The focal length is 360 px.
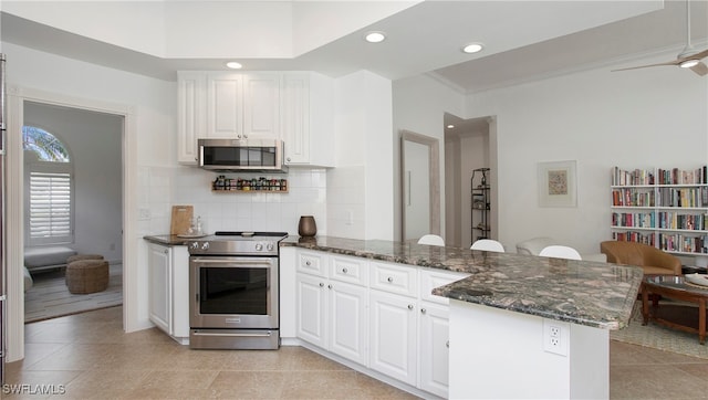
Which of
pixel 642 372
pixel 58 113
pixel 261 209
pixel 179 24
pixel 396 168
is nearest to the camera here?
pixel 642 372

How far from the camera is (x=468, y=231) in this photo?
679 cm

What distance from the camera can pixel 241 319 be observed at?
9.62 feet

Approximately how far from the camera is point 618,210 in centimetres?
474

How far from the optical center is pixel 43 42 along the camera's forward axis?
276 centimetres

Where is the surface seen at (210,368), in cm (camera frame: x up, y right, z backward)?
(-122, -104, -262)

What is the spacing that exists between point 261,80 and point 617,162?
459 centimetres

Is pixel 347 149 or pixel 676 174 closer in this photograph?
pixel 347 149

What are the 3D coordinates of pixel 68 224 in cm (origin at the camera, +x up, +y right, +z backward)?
(-45, -512, -647)

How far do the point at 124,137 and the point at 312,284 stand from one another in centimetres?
230

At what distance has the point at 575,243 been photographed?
16.7 ft

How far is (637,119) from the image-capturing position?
4605 millimetres

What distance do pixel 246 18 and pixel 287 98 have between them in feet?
2.34

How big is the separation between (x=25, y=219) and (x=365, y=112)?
6.26 meters

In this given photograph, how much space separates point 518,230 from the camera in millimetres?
5633

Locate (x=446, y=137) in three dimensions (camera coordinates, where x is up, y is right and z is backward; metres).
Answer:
(1.25, 1.85, -7.25)

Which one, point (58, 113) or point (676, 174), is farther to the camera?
point (58, 113)

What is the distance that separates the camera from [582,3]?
82.9 inches

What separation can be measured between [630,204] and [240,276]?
4.72 m

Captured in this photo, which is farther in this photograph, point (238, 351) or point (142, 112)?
point (142, 112)

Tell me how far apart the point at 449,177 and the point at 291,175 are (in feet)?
14.5

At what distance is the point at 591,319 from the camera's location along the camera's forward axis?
1.08 m

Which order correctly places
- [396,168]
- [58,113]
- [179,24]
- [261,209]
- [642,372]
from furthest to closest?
[58,113], [396,168], [261,209], [179,24], [642,372]
